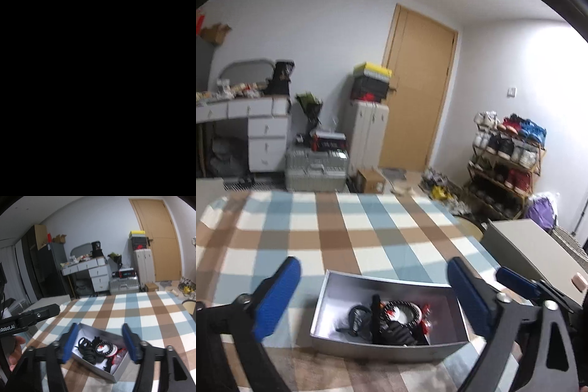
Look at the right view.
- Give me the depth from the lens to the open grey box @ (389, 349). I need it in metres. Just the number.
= 0.15
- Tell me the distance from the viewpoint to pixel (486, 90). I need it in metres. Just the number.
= 1.68
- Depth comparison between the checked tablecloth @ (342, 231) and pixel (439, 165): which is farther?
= pixel (439, 165)
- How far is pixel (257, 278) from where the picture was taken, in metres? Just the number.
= 0.23
